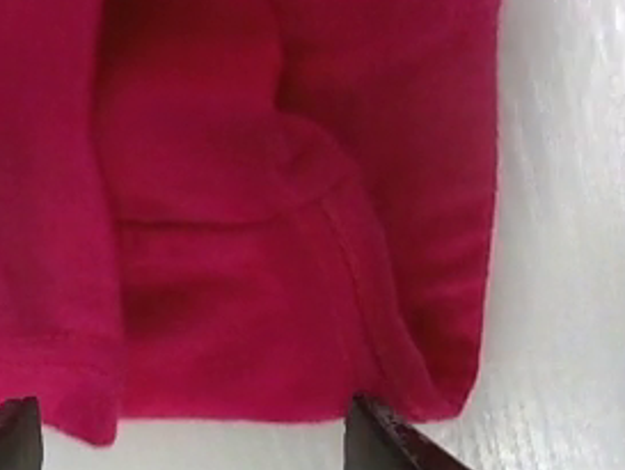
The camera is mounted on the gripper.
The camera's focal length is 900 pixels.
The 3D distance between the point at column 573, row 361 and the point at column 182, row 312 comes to 2.7 inches.
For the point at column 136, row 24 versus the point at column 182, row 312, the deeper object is the point at column 182, row 312.
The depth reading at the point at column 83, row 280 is 6.0 inches.
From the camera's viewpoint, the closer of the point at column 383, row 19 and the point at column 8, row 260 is the point at column 383, row 19.
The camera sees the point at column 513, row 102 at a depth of 5.5 inches.
